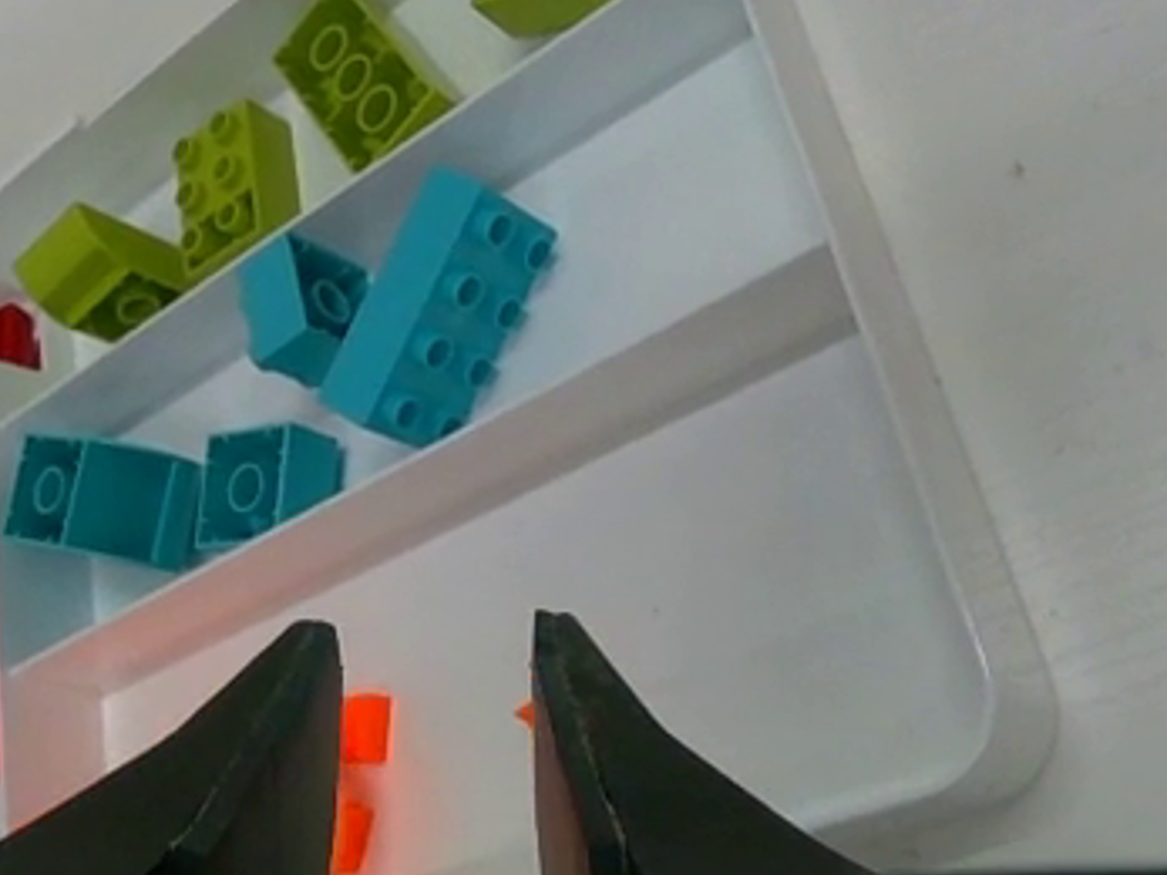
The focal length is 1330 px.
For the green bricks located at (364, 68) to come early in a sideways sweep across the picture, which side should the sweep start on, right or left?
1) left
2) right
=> 1)
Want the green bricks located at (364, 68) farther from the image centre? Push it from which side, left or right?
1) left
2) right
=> 2)
